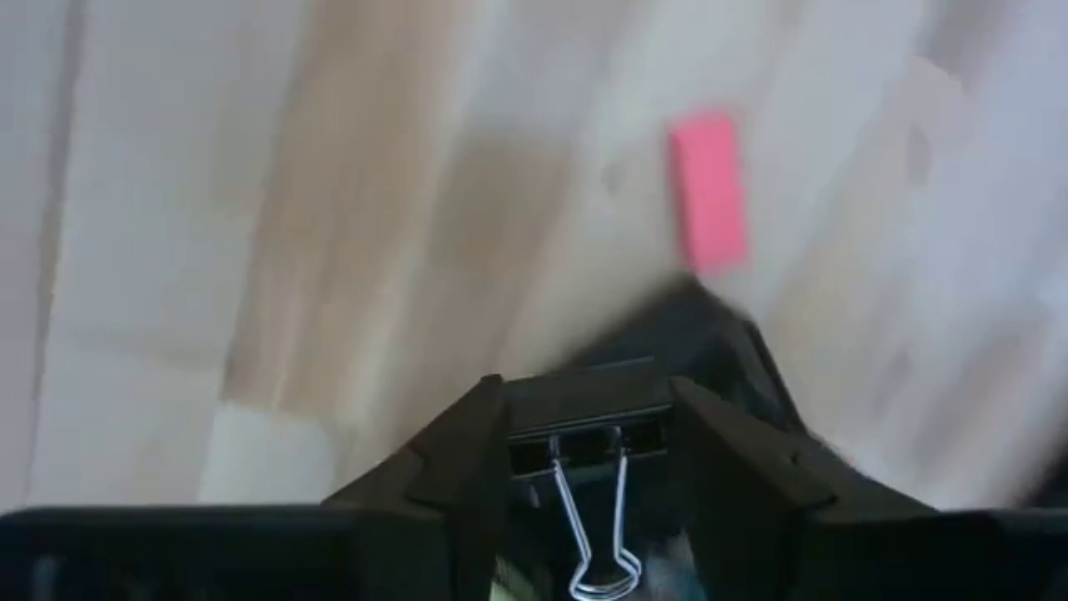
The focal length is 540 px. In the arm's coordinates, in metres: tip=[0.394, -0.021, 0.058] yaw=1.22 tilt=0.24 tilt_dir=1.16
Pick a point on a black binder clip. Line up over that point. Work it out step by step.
Black binder clip: at (588, 409)
Where the gripper would land: (588, 393)
Gap right in the picture ≈ -0.003 m
Gap up in the picture ≈ 0.001 m
Picture right, in the arm's axes = (cos(yaw), sin(yaw)) = (cos(1.22), sin(1.22)) = (0.344, 0.939)
Picture up, in the arm's axes = (-sin(yaw), cos(yaw)) = (-0.939, 0.344)
Move = gap right × picture right + gap up × picture up = -0.003 × (0.344, 0.939) + 0.001 × (-0.939, 0.344) = (-0.002, -0.002) m
Target = tip + move = (0.394, -0.021) + (-0.002, -0.002) = (0.392, -0.023) m
Distance to move = √((-0.002)² + (-0.002)²) = 0.003 m
Lined up already (within 0.02 m)? 0.003 < 0.02, so yes
